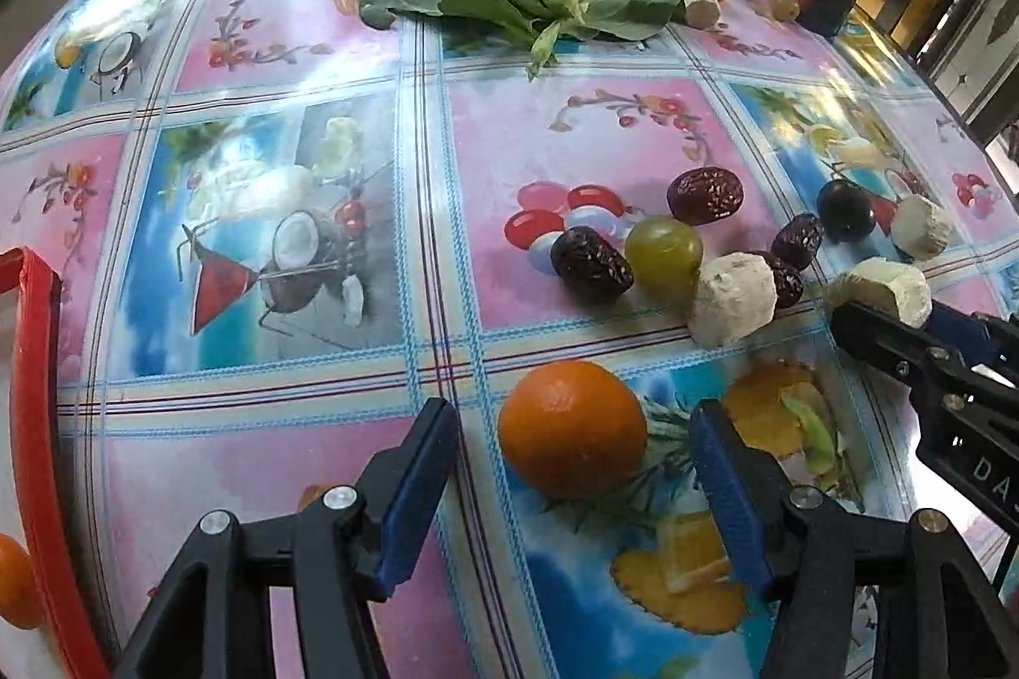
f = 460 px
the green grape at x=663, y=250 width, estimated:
0.9 inches.
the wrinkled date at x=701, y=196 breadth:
0.8 inches.
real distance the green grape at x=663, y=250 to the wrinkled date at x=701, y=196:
1.3 inches.
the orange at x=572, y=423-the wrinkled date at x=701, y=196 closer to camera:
The orange.
